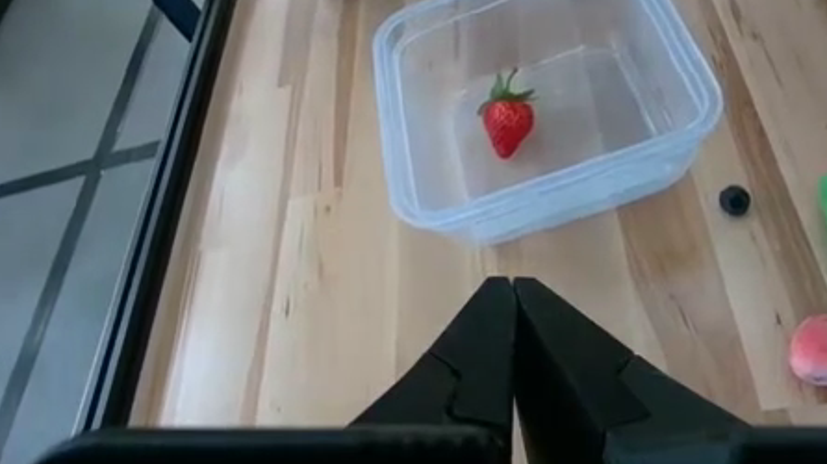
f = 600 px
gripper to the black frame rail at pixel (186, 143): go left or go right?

left

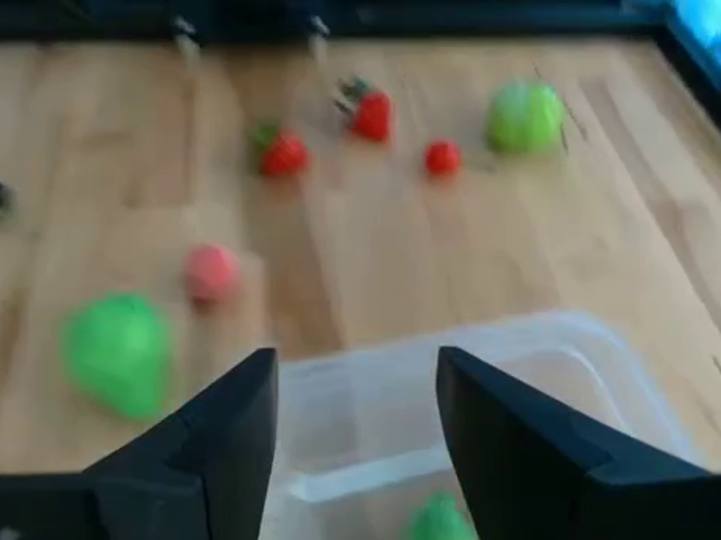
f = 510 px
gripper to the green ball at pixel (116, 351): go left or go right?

left

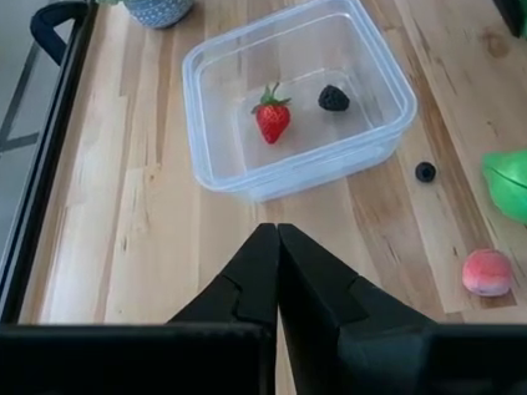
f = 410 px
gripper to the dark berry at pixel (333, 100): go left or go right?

right

